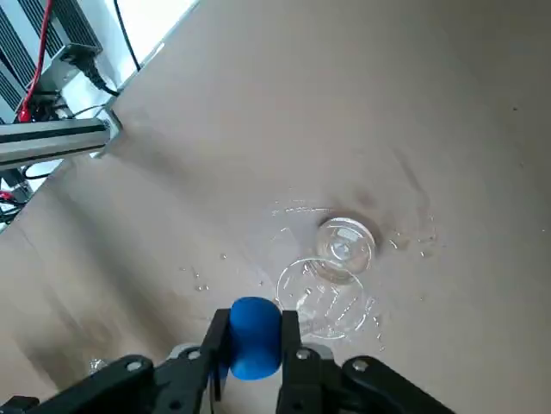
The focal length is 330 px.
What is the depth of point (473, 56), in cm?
32.1
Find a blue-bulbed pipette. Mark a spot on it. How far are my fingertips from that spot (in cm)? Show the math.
Where the fingertips would meet: pixel (258, 325), depth ≈ 15.6 cm
Blue-bulbed pipette: pixel (256, 349), depth ≈ 13.0 cm
Ahead = object depth - fingertip depth = 13.0 - 15.6 = -2.6 cm
Right of the fingertips ≈ 0.1 cm
Down from the fingertips ≈ 0.0 cm
Straight-line distance = √(ahead² + right² + down²) = √((-2.6)² + 0.1² + 0.0²) = 2.6 cm
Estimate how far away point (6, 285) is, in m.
0.750
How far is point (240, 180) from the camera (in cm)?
45.5
